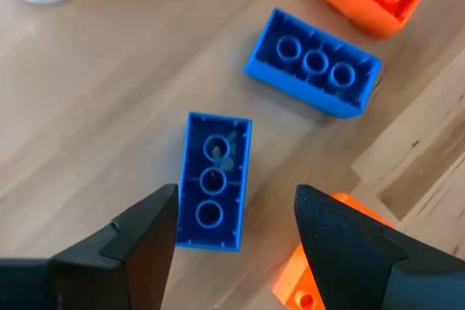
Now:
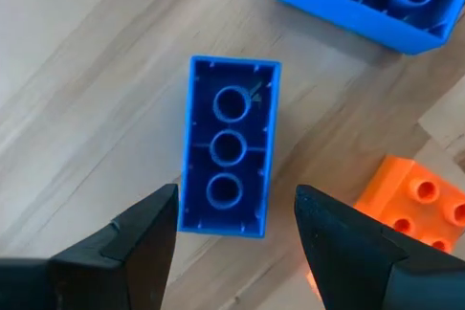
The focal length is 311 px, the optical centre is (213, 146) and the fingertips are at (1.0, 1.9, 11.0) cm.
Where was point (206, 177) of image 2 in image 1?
[195, 203]
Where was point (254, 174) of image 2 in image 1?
[231, 202]
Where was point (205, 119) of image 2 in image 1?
[196, 158]
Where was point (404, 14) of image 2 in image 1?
[335, 92]
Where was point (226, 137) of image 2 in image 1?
[211, 173]
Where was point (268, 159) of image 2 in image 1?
[243, 190]
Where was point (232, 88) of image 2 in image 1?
[217, 136]
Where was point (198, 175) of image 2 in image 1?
[190, 201]
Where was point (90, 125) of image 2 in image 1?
[100, 161]
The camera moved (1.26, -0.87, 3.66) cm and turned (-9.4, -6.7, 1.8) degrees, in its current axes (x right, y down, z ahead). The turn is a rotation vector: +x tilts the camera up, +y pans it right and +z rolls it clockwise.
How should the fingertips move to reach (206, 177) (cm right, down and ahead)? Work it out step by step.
Same point in image 1: (195, 203)
Lens distortion: small
With the camera's turn undone = (195, 203) rotated by (9.4, 6.7, -1.8) degrees = (232, 151)
Parallax in x = 232 − 206 = 26 px
Pixels from centre = 232 − 213 = 19 px
Depth = (focal length × move right − pixels from centre × move ahead) / parallax = (311 × 1.26 − 19 × 3.66) / 26 = (391.86 − 69.54) / 26 = 322.32 / 26 = 12.4 cm
Right of the camera = (x − centre x) × depth / focal length = (206 − 213) × 12.4 / 311 = -0.3 cm
Down from the camera = (y − centre y) × depth / focal length = (177 − 146) × 12.4 / 311 = 1.2 cm
From the fingertips = (right, down, depth) − fingertips = (-0.3, 1.2, 12.4) − (1.0, 1.9, 11.0) = (-1.3, -0.7, 1.4) cm
If I closed now, would that point be between the fingertips? no
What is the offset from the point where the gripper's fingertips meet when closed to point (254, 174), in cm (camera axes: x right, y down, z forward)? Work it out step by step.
Same point in image 1: (231, 202)
Lens distortion: small
With the camera's turn undone = (231, 202) rotated by (9.4, 6.7, -1.8) degrees = (268, 150)
Parallax in y = 150 − 174 = -24 px
Pixels from centre = 150 − 146 = 4 px
Depth = (focal length × move down − pixels from centre × move ahead) / parallax = (311 × (-0.87) − 4 × 3.66) / (-24) = (-270.57 − 14.64) / (-24) = -285.21 / (-24) = 11.9 cm
Right of the camera = (x − centre x) × depth / focal length = (254 − 213) × 11.9 / 311 = 1.6 cm
Down from the camera = (y − centre y) × depth / focal length = (174 − 146) × 11.9 / 311 = 1.1 cm
From the fingertips = (right, down, depth) − fingertips = (1.6, 1.1, 11.9) − (1.0, 1.9, 11.0) = (0.6, -0.8, 0.9) cm
If I closed now, would that point be between the fingertips? maybe
